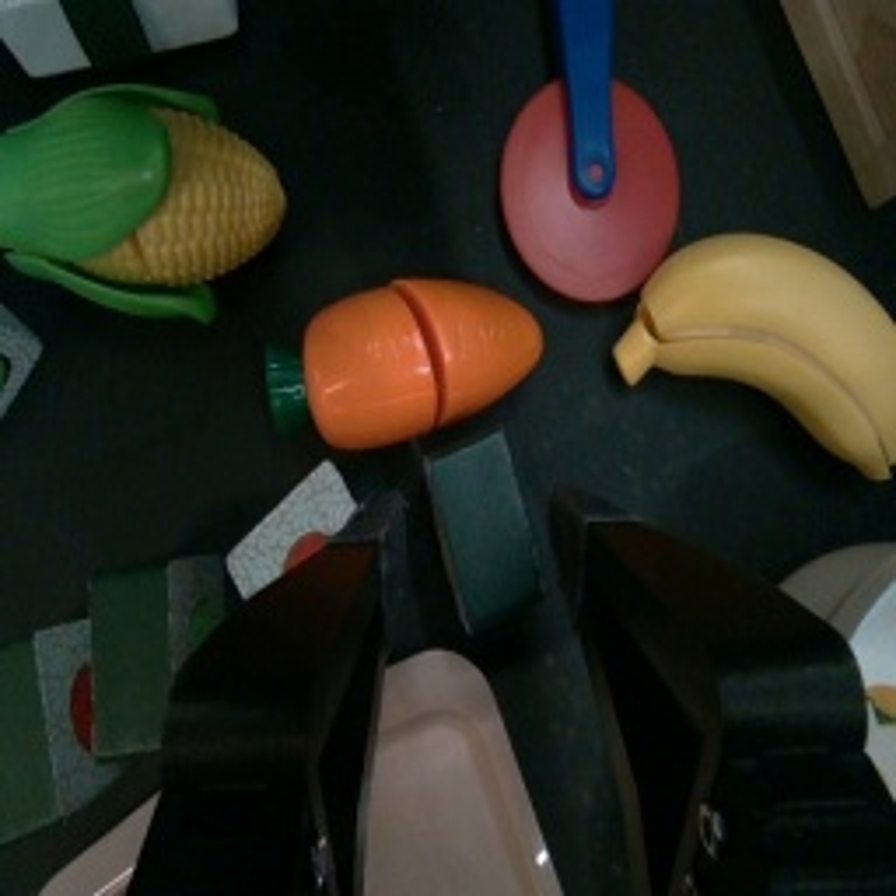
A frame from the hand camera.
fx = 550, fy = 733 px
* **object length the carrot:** 2.7 in
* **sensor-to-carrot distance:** 6.0 in
